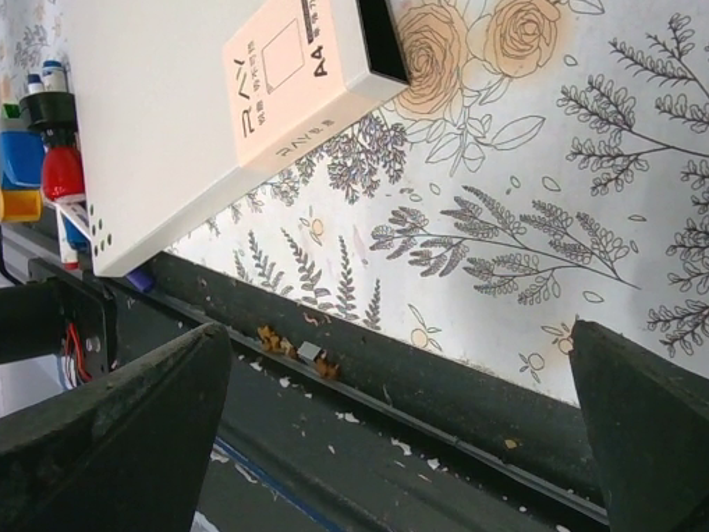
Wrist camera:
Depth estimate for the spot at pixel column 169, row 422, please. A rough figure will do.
5 inches
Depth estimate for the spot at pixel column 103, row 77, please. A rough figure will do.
16 inches
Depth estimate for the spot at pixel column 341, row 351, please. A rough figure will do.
12 inches
